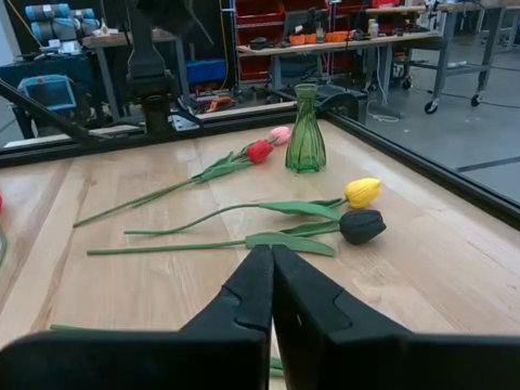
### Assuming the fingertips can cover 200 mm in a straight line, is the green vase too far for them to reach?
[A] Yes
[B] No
A

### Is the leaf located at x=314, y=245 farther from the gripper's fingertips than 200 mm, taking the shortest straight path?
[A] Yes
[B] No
A

